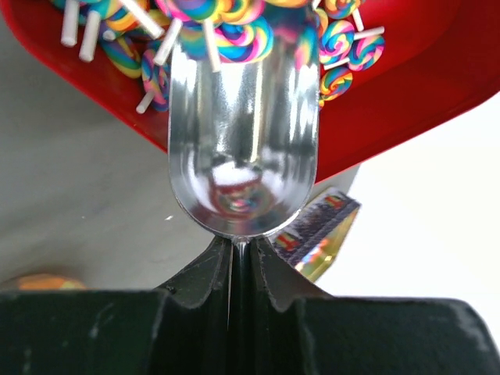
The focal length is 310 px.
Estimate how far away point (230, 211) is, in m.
0.117
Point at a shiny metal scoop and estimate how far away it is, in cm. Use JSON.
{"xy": [244, 130], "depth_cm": 11.8}
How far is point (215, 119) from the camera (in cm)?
11.6
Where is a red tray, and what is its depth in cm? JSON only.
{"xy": [436, 70], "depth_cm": 21.0}
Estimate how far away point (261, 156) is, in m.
0.120
